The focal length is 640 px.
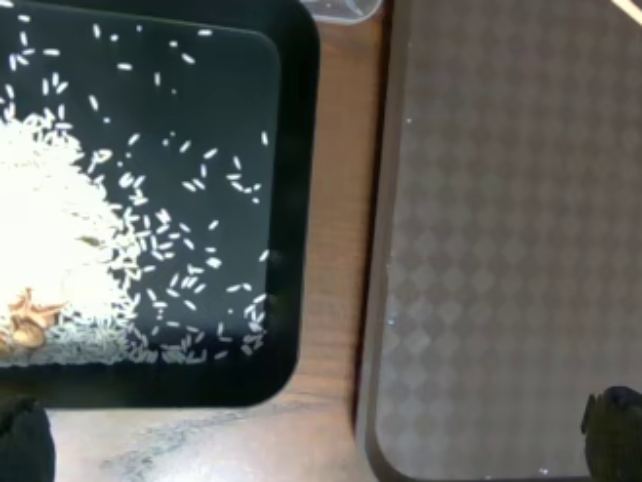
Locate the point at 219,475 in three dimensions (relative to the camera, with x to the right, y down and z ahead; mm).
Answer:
(-51, 116, 322)

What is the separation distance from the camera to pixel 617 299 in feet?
1.233

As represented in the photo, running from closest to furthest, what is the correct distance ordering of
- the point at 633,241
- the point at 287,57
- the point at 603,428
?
the point at 603,428 → the point at 287,57 → the point at 633,241

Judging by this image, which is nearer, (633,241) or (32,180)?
(32,180)

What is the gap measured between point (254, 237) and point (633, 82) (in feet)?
0.795

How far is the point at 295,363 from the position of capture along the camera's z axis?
0.308 meters

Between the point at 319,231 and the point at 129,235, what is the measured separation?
94mm

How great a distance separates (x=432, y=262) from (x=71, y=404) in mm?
191

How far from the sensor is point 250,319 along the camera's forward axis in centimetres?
32.0

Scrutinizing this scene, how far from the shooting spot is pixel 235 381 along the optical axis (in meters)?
0.310

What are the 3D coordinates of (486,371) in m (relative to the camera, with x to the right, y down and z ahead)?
(0.091, 0.072, 0.356)

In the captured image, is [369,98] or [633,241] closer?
[369,98]

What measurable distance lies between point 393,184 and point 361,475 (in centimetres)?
15.4

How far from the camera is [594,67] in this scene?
36.3cm

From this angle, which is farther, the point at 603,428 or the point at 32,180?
the point at 32,180

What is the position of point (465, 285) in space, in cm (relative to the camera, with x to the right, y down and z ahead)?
(7.9, 2.4, 35.0)

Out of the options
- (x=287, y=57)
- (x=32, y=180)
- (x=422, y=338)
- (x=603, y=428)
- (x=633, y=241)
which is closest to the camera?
(x=603, y=428)

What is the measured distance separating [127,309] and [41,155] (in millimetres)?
83

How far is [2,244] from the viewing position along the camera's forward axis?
28.8cm

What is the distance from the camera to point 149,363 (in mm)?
309

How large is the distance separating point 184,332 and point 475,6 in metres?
0.232

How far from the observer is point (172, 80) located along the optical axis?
0.993 feet

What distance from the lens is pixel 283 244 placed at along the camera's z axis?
317 mm
